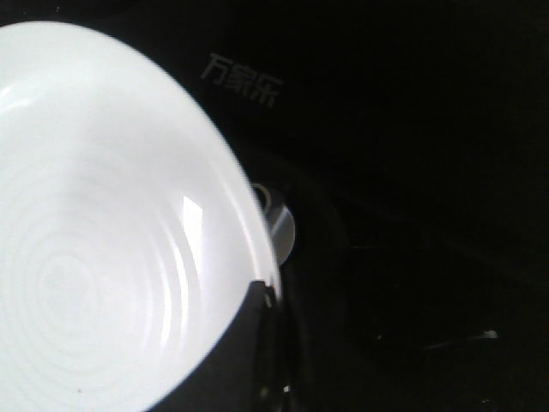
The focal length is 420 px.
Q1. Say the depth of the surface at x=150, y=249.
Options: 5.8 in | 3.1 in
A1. 5.8 in

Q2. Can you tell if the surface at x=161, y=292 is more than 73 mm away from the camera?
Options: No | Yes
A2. Yes

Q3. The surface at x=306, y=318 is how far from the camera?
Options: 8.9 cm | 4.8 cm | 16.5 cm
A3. 8.9 cm

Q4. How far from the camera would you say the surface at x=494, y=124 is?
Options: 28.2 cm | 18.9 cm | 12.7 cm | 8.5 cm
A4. 18.9 cm

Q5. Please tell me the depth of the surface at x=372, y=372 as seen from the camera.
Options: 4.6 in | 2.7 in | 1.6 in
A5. 2.7 in

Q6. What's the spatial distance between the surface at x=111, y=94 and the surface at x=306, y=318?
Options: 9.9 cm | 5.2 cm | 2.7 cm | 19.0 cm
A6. 9.9 cm

